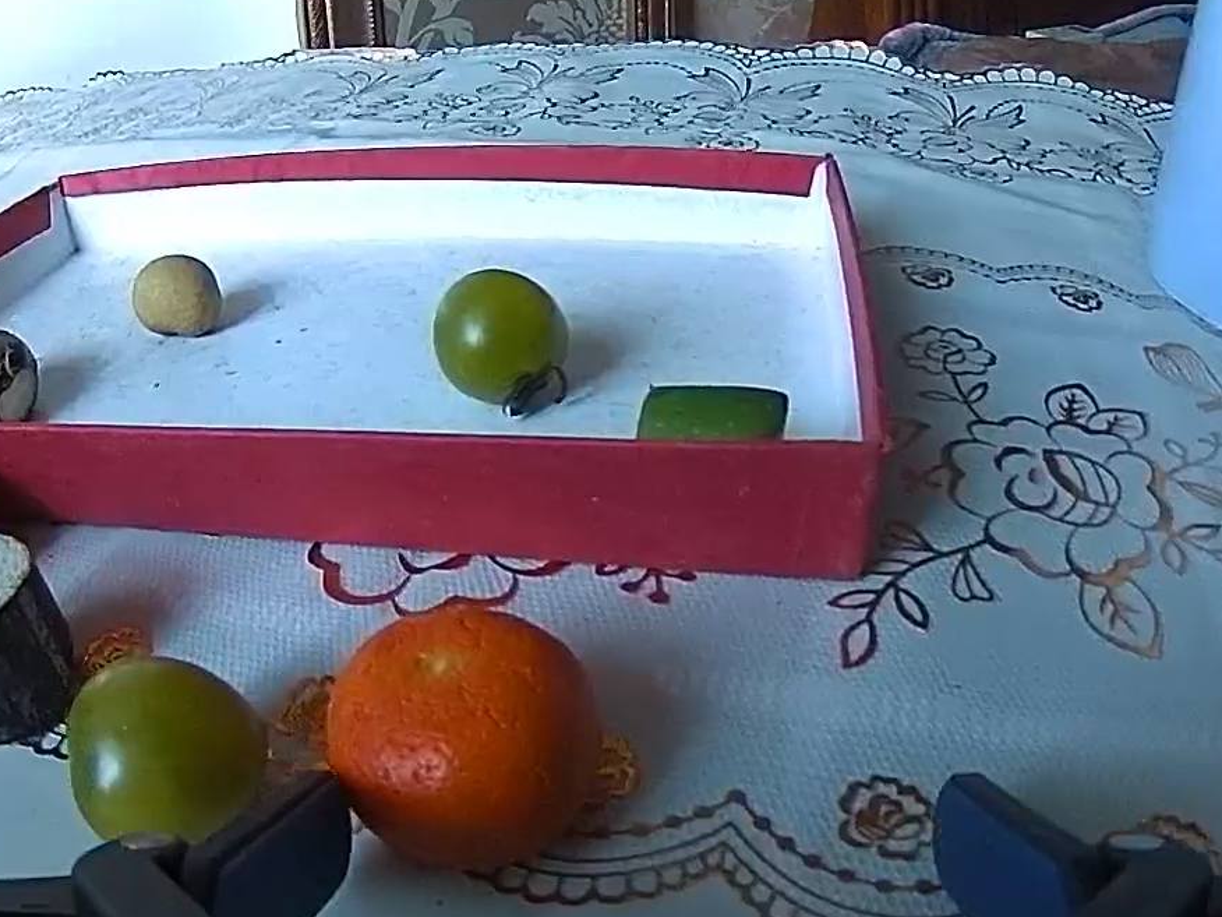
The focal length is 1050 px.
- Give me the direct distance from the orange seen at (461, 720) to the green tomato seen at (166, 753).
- 48 millimeters.
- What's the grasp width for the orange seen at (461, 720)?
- 43 millimeters.
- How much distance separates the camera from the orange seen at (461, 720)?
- 148 millimeters.
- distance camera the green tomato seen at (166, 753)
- 147 millimeters.
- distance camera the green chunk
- 209 millimeters.
